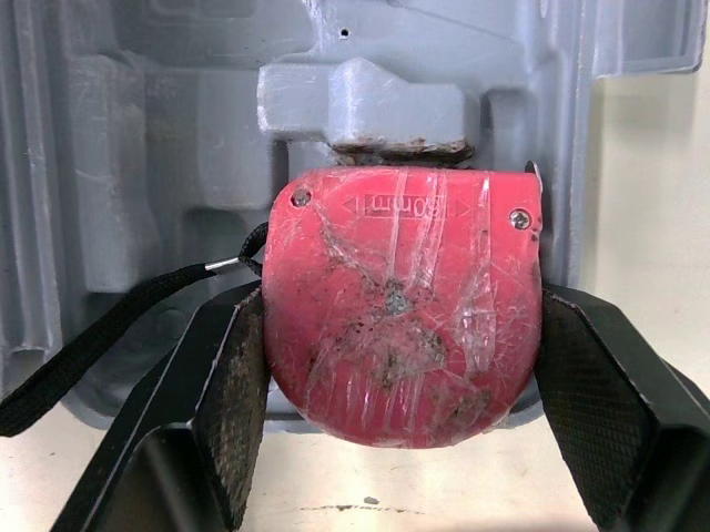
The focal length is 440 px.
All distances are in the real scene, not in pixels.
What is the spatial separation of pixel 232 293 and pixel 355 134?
1.67 inches

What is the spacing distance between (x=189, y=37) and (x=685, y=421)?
12.5cm

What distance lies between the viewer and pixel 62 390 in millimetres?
84

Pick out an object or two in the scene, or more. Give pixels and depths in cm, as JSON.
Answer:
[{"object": "red tape measure", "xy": [399, 300], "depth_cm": 8.3}]

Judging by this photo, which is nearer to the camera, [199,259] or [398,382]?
[398,382]

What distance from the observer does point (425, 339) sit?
82mm

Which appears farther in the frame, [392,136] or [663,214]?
[663,214]

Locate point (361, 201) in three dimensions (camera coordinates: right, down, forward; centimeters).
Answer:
(0.1, -1.3, 8.7)

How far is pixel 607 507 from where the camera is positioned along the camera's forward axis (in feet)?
0.217

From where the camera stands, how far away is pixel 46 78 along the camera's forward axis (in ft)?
0.300

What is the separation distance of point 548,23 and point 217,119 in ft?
0.273

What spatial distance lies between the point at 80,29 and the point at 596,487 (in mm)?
136

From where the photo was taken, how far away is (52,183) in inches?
3.66

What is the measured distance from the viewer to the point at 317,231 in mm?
87

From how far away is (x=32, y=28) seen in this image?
0.295 ft

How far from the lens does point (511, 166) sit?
11.0 cm

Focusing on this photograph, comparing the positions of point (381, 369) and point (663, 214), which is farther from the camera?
point (663, 214)

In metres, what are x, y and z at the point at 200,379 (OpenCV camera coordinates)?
(-0.022, 0.016, 0.061)
